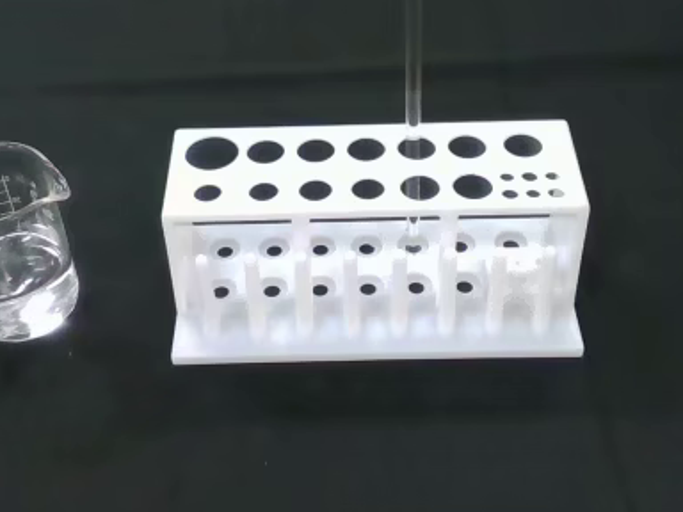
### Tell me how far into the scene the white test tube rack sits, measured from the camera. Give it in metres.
0.607 m

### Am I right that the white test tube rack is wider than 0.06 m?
yes

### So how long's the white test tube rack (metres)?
0.226 m

